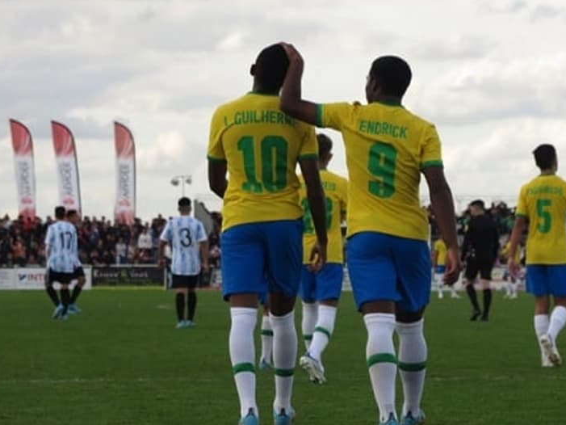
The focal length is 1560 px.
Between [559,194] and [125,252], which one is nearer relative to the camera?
[559,194]

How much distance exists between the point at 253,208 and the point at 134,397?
3.37 meters

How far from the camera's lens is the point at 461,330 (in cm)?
2383

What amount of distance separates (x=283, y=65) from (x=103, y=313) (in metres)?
21.5

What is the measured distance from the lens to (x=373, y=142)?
9378 millimetres

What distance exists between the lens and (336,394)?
12647 mm

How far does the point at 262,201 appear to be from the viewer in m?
9.78

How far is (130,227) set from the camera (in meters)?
53.9

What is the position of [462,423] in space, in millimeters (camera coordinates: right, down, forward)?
(1208, 1422, 10508)

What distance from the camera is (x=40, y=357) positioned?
702 inches

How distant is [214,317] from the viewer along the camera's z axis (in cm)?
2837

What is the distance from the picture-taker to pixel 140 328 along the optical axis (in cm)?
2452

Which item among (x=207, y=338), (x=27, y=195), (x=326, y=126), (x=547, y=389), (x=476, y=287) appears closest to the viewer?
(x=326, y=126)

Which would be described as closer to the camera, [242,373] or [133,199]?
[242,373]

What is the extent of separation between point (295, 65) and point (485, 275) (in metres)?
19.6

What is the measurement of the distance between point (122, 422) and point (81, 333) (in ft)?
40.7

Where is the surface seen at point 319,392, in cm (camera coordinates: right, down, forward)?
(30, 148, 1287)

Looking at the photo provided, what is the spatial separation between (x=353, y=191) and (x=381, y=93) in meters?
0.63

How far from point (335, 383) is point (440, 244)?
29.8 meters

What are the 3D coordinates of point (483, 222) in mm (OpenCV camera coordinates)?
(3713, 187, 28867)

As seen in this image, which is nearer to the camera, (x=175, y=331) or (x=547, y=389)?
(x=547, y=389)

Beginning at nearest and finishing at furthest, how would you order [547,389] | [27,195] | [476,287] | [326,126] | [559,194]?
[326,126] < [547,389] < [559,194] < [476,287] < [27,195]

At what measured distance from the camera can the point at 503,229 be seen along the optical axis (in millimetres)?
50551
